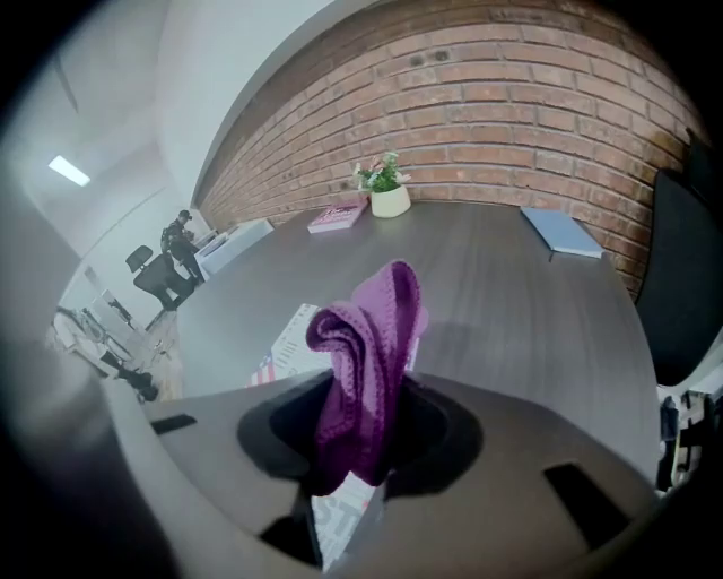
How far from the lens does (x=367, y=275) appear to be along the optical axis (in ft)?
1.046

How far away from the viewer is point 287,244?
1.854 feet

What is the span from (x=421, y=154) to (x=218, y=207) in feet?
8.290

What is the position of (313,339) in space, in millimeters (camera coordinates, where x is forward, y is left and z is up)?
(93, 26, -31)

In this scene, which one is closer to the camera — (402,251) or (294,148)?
(402,251)

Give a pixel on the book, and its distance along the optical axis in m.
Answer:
(292, 334), 0.214 m

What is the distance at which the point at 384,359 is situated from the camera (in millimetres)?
77

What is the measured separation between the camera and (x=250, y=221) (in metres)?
1.360

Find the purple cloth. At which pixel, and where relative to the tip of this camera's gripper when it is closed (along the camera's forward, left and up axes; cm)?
[367, 334], offset (-2.6, -1.1, 3.0)

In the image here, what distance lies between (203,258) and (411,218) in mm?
1339

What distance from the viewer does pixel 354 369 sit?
0.262 ft

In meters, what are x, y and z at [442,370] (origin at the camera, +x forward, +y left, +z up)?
(0.165, -0.090, -0.092)

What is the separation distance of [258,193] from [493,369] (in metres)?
1.500

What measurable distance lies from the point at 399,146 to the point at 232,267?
75.4 cm

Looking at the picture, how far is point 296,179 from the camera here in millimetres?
788

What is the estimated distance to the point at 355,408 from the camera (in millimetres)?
76

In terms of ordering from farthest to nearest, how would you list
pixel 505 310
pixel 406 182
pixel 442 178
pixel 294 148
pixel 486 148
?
pixel 294 148, pixel 406 182, pixel 442 178, pixel 486 148, pixel 505 310

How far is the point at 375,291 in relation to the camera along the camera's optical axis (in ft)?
0.322

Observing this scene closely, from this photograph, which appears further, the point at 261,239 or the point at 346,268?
the point at 261,239
